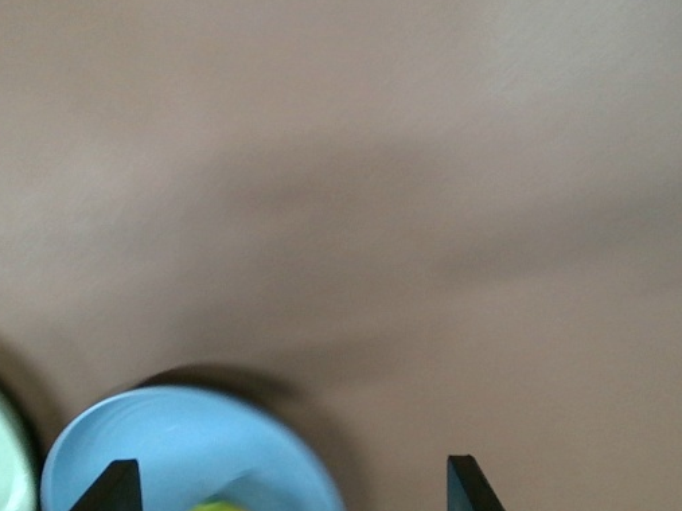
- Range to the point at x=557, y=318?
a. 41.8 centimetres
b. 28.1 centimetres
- b
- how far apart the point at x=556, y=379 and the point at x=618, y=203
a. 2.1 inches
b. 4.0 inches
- b
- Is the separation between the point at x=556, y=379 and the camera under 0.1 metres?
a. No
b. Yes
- a
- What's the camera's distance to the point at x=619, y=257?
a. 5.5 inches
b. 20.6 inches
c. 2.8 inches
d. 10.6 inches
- d
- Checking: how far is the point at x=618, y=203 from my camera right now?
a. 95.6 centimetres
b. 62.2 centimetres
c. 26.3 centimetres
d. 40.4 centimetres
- c
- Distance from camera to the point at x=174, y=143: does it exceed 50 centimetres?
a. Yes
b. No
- b
